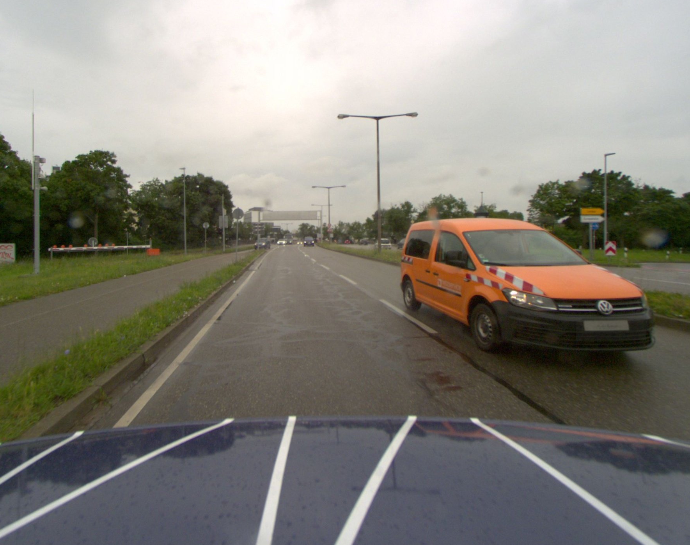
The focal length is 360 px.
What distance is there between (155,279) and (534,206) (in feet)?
222

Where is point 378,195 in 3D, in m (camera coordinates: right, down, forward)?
(2.18, -5.49, 25.48)

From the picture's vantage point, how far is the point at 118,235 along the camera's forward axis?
40.7 m

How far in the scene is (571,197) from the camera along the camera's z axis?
2715 inches

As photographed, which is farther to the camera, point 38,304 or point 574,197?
point 574,197

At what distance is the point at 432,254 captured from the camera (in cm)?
821

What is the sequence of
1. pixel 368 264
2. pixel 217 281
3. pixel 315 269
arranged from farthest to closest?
pixel 368 264, pixel 315 269, pixel 217 281

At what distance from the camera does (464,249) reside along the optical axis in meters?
7.86

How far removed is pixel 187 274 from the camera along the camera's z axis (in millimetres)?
14425

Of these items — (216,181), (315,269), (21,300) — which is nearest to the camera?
(21,300)

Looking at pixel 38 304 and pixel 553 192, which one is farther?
pixel 553 192

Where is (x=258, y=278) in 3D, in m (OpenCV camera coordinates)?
(-3.63, 0.24, 14.37)

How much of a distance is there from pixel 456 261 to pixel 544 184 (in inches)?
2657

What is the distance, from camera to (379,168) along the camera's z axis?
83.1ft

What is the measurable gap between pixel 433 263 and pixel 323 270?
10004mm

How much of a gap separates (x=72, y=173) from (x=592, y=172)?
3091 inches

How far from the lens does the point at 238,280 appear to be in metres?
13.8

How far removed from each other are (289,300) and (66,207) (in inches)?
1328

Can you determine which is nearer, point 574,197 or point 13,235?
point 13,235

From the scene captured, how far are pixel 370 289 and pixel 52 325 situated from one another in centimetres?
779

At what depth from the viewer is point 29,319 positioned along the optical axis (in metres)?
6.18

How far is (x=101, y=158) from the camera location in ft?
105

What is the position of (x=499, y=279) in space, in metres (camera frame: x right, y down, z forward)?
(2.38, 0.08, 6.10)
